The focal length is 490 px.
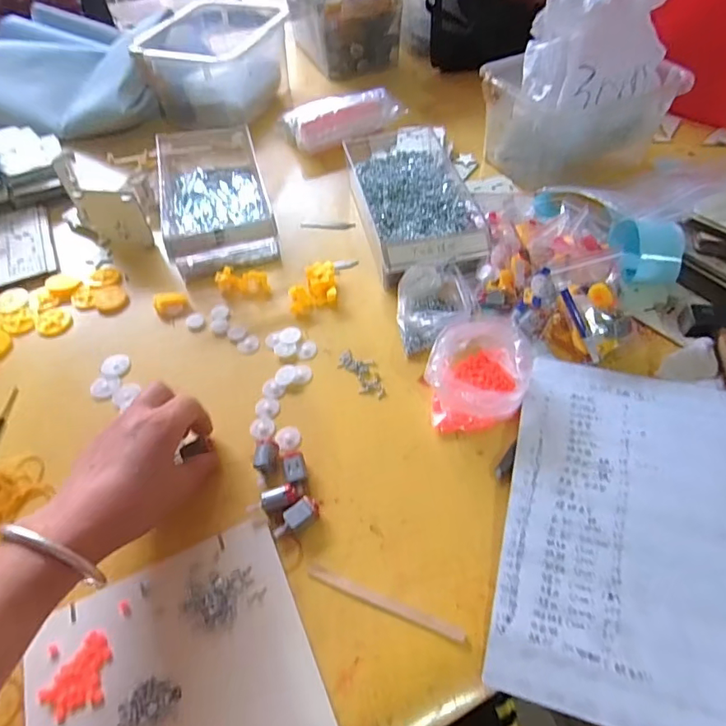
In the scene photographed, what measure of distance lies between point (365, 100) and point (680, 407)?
0.618 m

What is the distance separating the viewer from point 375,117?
29.84 inches

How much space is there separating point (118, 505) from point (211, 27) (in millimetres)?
889

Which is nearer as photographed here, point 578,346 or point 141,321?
point 578,346

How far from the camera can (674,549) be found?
367mm

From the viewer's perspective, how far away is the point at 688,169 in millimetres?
694

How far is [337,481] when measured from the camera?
0.424 m

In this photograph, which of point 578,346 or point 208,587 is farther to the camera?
point 578,346

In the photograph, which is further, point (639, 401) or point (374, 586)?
point (639, 401)

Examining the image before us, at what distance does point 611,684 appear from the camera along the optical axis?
32.9 centimetres

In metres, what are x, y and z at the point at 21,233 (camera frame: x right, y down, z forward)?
(-0.440, -0.169, 0.650)

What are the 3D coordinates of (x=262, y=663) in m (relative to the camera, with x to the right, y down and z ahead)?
(-0.067, 0.204, 0.349)

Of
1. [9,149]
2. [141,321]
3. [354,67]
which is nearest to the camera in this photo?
[141,321]

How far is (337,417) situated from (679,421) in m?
0.305

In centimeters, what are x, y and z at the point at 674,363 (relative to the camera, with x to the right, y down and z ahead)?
(30.4, 0.0, 46.7)

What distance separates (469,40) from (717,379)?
76.2 cm

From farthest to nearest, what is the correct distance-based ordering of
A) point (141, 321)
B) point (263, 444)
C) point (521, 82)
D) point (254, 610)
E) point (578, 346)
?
1. point (521, 82)
2. point (141, 321)
3. point (578, 346)
4. point (263, 444)
5. point (254, 610)

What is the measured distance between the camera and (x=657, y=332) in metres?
0.508

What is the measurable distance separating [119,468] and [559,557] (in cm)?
32.1

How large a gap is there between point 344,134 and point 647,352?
0.530 meters

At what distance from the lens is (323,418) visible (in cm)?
46.3

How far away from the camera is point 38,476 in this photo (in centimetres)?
44.7

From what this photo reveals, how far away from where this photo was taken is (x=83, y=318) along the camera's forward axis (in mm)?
561
